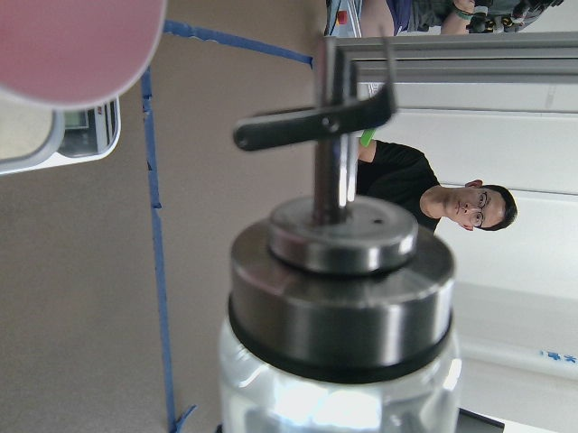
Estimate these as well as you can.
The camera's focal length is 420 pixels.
Measured from the camera, the steel collar seen at 342,299 is 6.5 in away.
The cup seen at 73,46 and the steel collar seen at 342,299 sit about 4.8 in from each other.
The depth of the person seen at 424,193 minus the depth of point 6,367 comes out to 58.8 in.
Relative to the camera, the cup seen at 73,46 sits at a depth of 4.2 in.
The distance between the lens and point 212,359 is 16.6 in.
